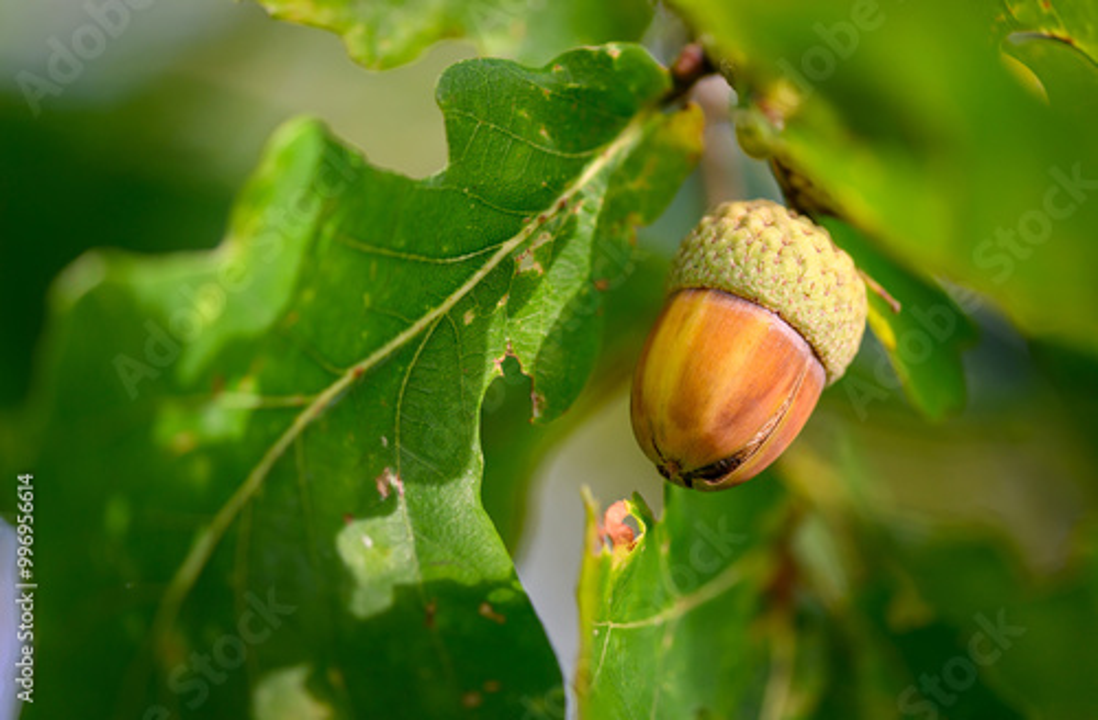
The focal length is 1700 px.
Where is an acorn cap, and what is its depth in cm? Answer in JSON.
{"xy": [780, 275], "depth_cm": 14.6}
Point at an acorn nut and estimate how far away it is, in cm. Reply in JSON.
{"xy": [745, 343], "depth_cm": 14.3}
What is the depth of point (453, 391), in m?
0.139
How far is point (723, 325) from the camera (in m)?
0.144
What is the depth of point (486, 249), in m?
0.143
